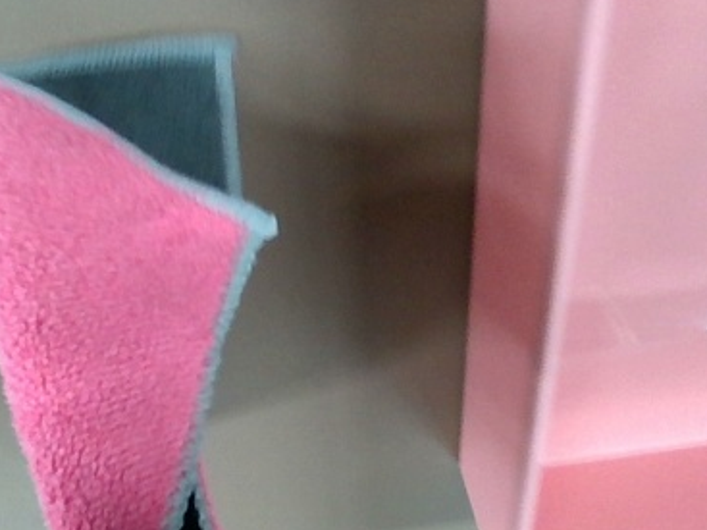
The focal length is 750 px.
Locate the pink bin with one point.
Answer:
[665, 251]

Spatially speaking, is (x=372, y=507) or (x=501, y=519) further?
(x=372, y=507)

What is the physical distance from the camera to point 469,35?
29.2 centimetres

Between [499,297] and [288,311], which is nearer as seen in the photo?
[499,297]

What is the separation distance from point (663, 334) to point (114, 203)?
292 millimetres

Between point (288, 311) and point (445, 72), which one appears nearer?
point (445, 72)

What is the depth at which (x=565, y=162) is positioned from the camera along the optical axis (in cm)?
21.5

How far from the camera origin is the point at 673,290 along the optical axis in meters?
0.368

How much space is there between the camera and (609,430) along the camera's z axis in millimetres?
410

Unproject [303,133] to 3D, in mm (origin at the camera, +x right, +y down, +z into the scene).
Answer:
(-20, -51, 298)

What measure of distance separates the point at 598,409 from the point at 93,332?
30.1 centimetres

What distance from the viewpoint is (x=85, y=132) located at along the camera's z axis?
193mm

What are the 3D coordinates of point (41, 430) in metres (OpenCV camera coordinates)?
(-0.073, 0.039, 0.166)

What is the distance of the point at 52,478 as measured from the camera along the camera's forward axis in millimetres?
160

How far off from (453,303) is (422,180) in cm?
6.5

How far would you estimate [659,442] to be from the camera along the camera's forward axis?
422 millimetres

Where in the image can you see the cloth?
(114, 384)

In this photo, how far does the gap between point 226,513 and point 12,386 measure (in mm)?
245

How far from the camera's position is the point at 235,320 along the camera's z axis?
0.334 metres
